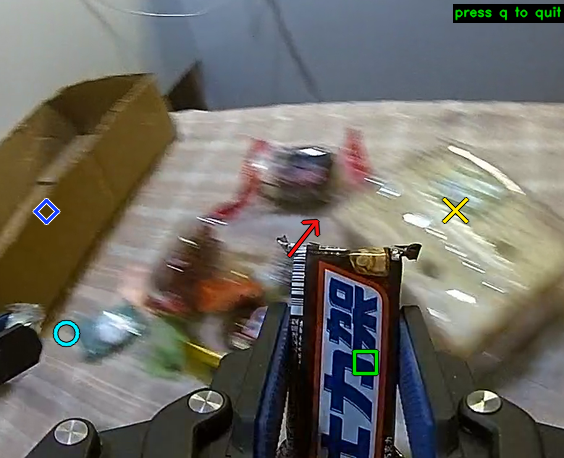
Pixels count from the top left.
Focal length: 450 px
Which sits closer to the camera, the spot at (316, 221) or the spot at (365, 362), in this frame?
The spot at (365, 362).
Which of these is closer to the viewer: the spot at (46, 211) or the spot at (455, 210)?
The spot at (455, 210).
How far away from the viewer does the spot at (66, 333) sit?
10.7 in.
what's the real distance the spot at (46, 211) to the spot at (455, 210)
10.0 in.
